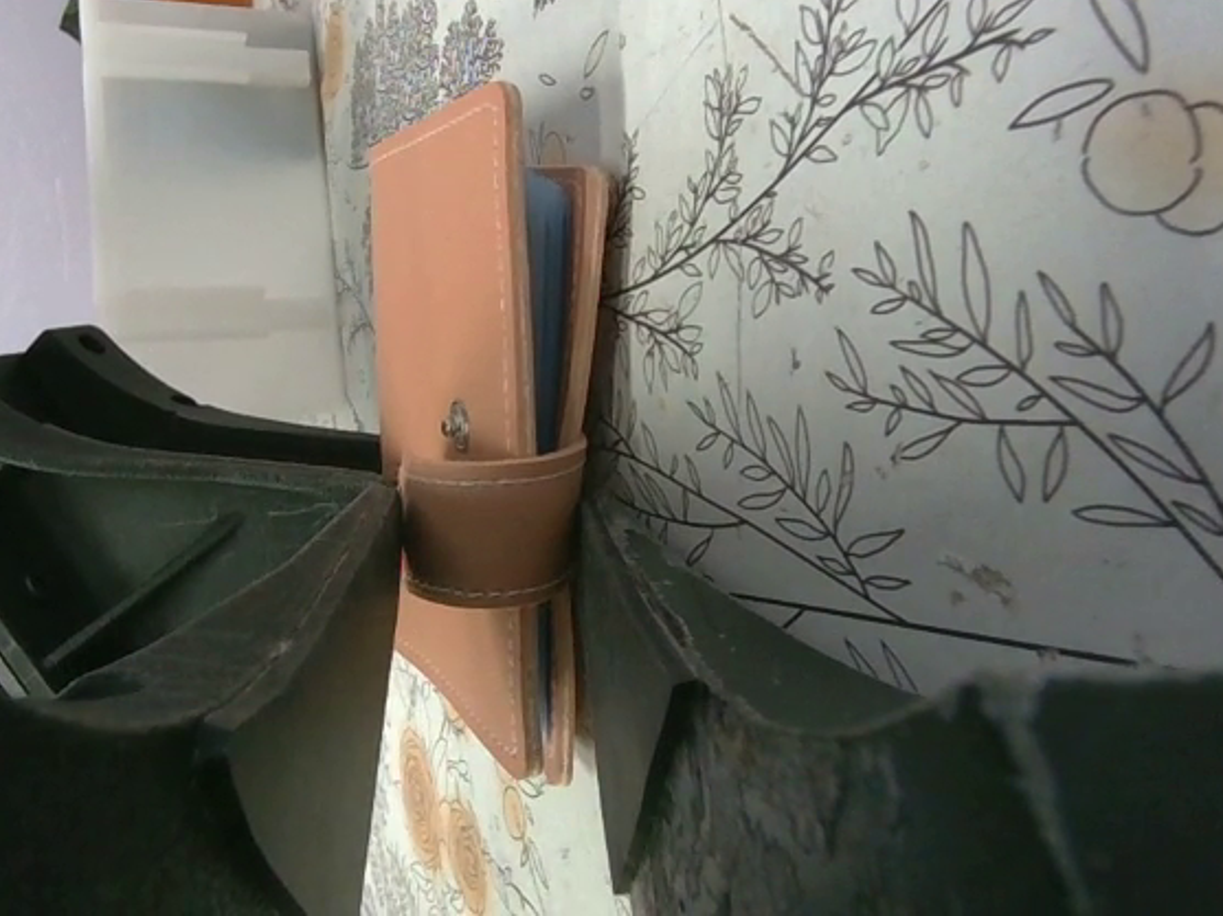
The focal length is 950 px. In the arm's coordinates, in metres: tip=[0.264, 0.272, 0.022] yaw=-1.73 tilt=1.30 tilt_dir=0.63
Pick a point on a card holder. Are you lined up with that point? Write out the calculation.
Card holder: pixel (492, 493)
Spot straight below the gripper: (487, 516)
Error right in the image ≈ 0.010 m
Error up in the image ≈ 0.006 m
Image right, in the arm's axes = (cos(yaw), sin(yaw)) = (cos(-1.73), sin(-1.73)) = (-0.159, -0.987)
Image up, in the arm's axes = (-sin(yaw), cos(yaw)) = (0.987, -0.159)
Move = error right * image right + error up * image up = 0.010 * (-0.159, -0.987) + 0.006 * (0.987, -0.159) = (0.004, -0.011) m
New position = tip + move = (0.264, 0.272) + (0.004, -0.011) = (0.268, 0.261) m
Length of the move = sqrt(0.004^2 + (-0.011)^2) = 0.012 m
Lined up (within 0.02 m)? 0.012 < 0.02, so yes
